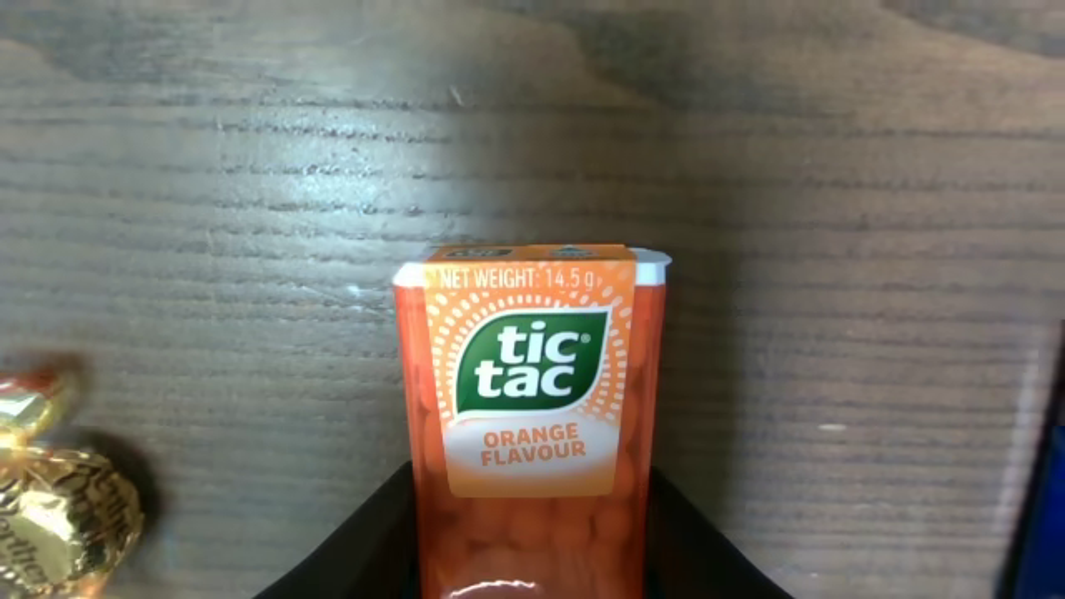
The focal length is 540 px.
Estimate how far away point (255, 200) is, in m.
0.08
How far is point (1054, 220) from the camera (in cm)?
8.7
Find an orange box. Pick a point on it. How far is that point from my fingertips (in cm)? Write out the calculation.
Where the fingertips would meet: at (522, 500), depth ≈ 9.6 cm
Orange box: at (530, 318), depth ≈ 7.1 cm
Forward = object depth − fingertip depth = 7.1 − 9.6 = -2.5 cm
Right of the fingertips ≈ 0.1 cm
Down from the fingertips ≈ -3.3 cm
Total distance = √(forward² + right² + down²) = √((-2.5)² + 0.1² + (-3.3)²) = 4.1 cm
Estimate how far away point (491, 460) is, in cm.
7.4
